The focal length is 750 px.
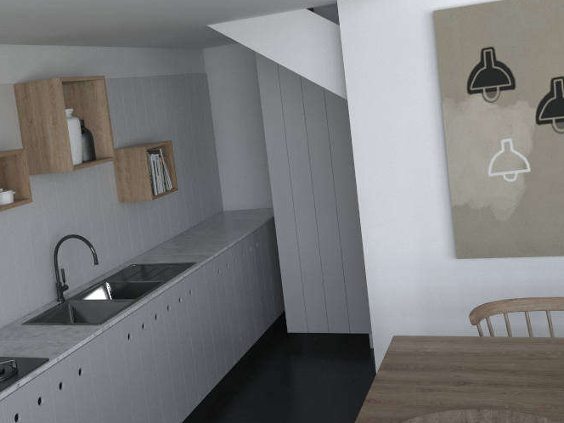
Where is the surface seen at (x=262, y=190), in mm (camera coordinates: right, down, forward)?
(-172, -176, 6358)

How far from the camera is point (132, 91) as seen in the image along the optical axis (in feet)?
16.4

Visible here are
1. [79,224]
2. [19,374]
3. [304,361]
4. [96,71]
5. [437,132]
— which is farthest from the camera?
[304,361]

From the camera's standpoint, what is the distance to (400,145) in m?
3.89

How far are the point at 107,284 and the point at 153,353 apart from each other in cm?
63

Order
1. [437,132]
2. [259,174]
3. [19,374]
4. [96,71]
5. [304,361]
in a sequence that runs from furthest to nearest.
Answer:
[259,174]
[304,361]
[96,71]
[437,132]
[19,374]

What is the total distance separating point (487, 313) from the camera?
121 inches

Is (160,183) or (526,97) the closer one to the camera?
(526,97)

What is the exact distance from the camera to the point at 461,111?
146 inches

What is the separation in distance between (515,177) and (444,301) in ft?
2.39

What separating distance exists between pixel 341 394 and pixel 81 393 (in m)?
1.92

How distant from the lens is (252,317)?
212 inches

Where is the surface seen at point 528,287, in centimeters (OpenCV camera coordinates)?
(119, 36, 386)

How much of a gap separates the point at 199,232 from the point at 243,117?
1.20m

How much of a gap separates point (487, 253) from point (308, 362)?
1.86 meters

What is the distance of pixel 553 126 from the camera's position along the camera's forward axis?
3624 millimetres

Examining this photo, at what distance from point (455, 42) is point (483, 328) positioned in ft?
4.68

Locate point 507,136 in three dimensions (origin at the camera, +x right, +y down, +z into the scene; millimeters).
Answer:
(1054, -359, 3686)

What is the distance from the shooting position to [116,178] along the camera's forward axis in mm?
4734

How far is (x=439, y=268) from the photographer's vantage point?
13.0 ft

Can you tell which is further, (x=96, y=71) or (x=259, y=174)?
(x=259, y=174)

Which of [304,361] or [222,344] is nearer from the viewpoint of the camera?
[222,344]

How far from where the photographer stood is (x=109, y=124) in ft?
13.6
